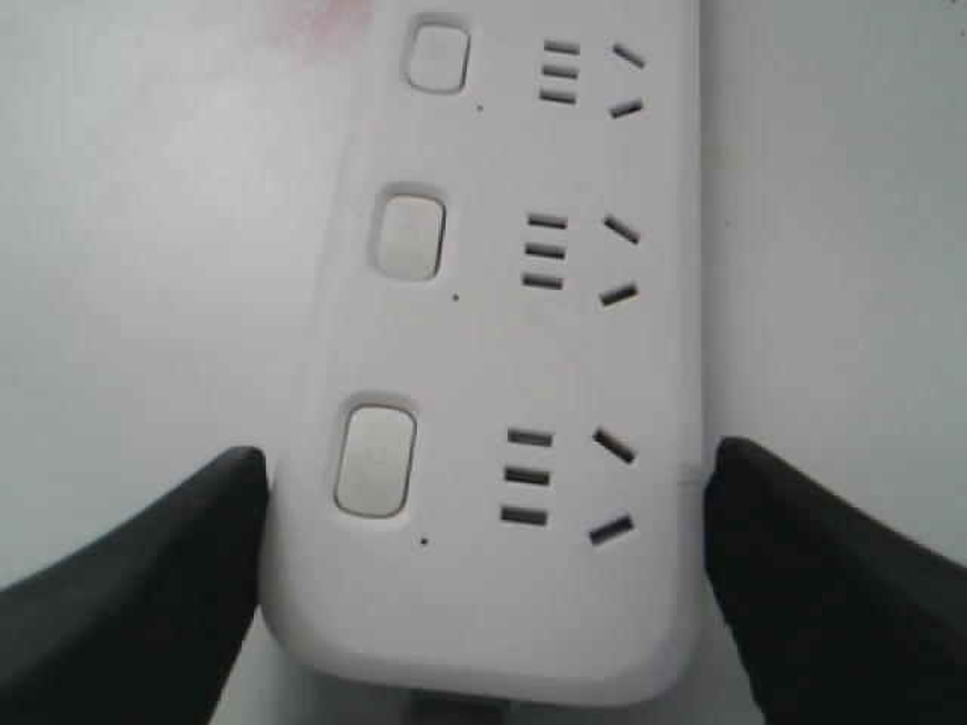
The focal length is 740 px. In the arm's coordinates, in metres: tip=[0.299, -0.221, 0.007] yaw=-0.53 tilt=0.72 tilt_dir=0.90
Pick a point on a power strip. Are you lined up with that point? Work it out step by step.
Power strip: pixel (485, 529)
Where the gripper would land if it went straight down: (491, 527)
Gap right in the picture ~ -0.003 m
Gap up in the picture ~ -0.002 m
Picture right, in the arm's axes = (cos(yaw), sin(yaw)) = (cos(-0.53), sin(-0.53)) = (0.863, -0.506)
Picture up, in the arm's axes = (-sin(yaw), cos(yaw)) = (0.506, 0.863)
Move = gap right * picture right + gap up * picture up = -0.003 * (0.863, -0.506) + (-0.002) * (0.506, 0.863) = (-0.004, 0.000) m
Goal = tip + move = (0.299, -0.221) + (-0.004, 0.000) = (0.295, -0.221) m
Length of the move = sqrt((-0.004)**2 + 0.000**2) = 0.004 m
Lined up (within 0.02 m)? 0.004 < 0.02, so yes
